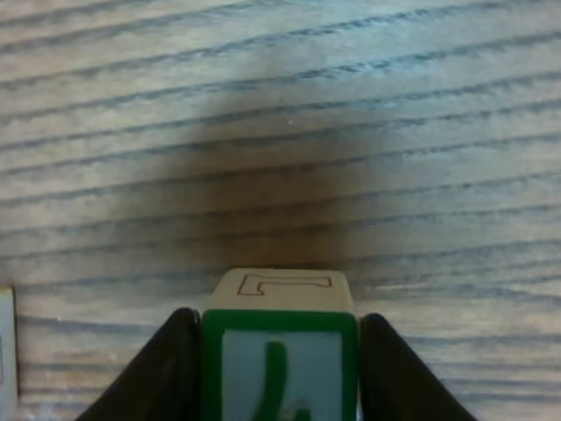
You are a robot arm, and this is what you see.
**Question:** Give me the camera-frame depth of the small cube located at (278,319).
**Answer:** 3.2 inches

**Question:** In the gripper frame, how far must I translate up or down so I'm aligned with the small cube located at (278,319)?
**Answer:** Up by 0.5 inches

